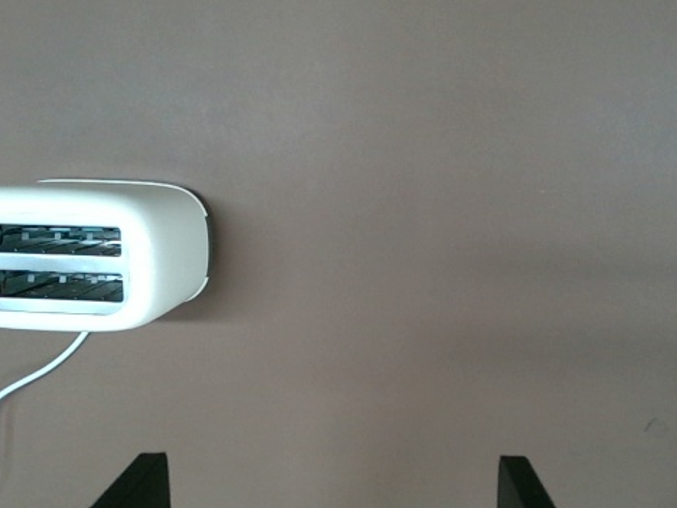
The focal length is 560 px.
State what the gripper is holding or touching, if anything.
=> The gripper isn't holding anything, and its two dark fingers are apart with nothing between them.
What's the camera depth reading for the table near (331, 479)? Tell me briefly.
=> Approximately 68.6 centimeters.
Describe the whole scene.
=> A white toaster with two slots sits at the left edge of a plain, brownish-grey surface, partly cut off by the frame, with a white cord running from it. The rest of the surface is mostly bare. Two dark gripper fingers poke in from the bottom edge.
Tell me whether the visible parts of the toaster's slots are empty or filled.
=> The visible parts of the toaster's slots are empty.
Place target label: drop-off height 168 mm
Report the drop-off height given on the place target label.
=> The drop-off height on the label is 168 mm.
